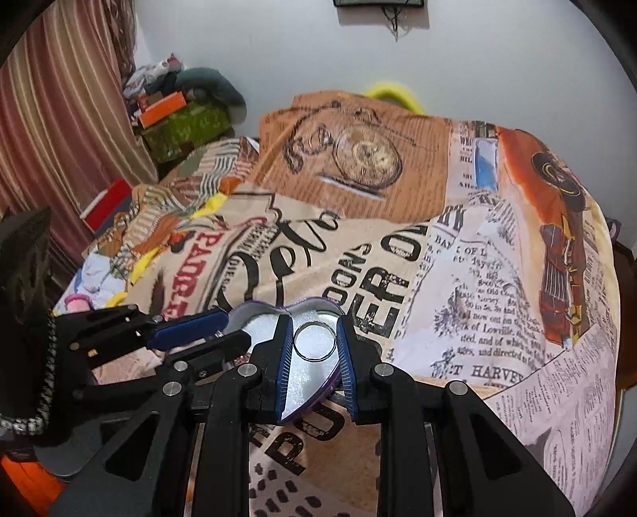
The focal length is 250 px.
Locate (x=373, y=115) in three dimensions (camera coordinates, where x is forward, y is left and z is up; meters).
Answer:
(0.441, -0.134, 0.311)

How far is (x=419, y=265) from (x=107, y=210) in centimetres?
119.8

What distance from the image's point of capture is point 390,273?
0.721ft

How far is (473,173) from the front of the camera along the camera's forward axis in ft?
1.295

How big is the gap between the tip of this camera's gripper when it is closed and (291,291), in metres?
0.099

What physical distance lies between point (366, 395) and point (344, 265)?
0.168m

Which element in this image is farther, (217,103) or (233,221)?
(217,103)

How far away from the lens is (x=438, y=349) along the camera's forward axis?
0.169 metres

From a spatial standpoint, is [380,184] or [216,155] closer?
[380,184]

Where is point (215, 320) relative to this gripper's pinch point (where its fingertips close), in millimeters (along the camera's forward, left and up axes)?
(23, 64, -2)

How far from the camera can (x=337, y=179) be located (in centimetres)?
39.5

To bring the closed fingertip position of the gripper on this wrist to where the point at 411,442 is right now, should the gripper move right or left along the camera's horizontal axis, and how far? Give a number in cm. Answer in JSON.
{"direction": "right", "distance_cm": 2.5}

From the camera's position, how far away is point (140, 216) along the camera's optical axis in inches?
26.79

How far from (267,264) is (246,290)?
0.037m

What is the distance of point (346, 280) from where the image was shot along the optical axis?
0.225 m

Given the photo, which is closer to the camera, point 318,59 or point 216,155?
point 216,155

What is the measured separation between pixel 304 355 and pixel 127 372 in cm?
20.2

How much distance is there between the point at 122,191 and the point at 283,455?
1.201 m

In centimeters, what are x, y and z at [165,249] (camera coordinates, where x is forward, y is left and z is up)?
(29.4, 19.8, 1.9)

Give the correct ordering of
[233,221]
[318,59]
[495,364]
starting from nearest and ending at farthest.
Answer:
[495,364], [233,221], [318,59]

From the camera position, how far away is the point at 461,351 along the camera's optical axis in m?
0.160

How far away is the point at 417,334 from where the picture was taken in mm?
182

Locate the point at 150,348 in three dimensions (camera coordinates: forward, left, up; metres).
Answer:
(0.121, 0.098, -0.052)

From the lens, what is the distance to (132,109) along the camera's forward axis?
1048 millimetres

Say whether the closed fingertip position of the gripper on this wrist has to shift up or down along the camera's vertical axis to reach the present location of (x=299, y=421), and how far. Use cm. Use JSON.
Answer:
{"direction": "down", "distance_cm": 8.8}

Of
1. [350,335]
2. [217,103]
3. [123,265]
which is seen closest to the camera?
[350,335]

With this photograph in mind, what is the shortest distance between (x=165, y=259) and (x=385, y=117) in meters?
0.505
